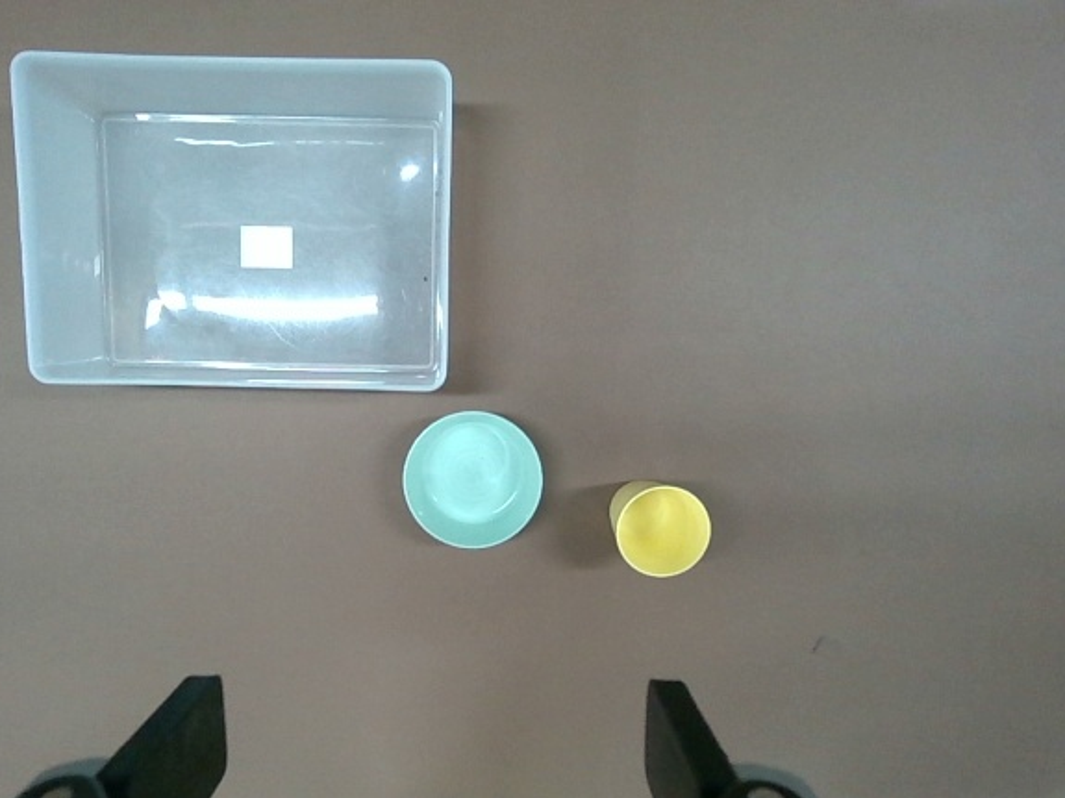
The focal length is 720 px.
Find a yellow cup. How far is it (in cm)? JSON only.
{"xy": [662, 523], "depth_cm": 62.6}
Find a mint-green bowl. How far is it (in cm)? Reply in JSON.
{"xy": [471, 467], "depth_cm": 65.9}
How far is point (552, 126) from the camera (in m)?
0.622
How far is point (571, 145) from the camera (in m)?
0.624
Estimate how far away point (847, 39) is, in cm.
61.6
